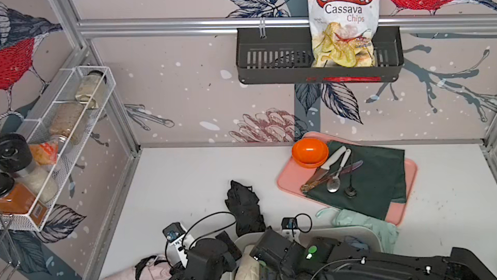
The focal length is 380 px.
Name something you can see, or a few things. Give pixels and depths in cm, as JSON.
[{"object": "dark green cloth napkin", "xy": [366, 180], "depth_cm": 111.9}, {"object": "silver spoon", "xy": [334, 184], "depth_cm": 112.1}, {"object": "gold handled knife", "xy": [320, 172], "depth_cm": 115.6}, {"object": "pink plastic tray", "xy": [326, 140], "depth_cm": 122.9}, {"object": "orange plastic bowl", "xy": [308, 152], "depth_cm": 116.6}, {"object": "white wire spice rack", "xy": [58, 135], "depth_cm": 76.5}]
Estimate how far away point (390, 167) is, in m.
1.160
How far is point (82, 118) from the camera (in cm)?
80.2
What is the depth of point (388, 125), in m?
1.240
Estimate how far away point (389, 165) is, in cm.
115.8
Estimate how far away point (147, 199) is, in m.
1.091
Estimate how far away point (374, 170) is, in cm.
115.4
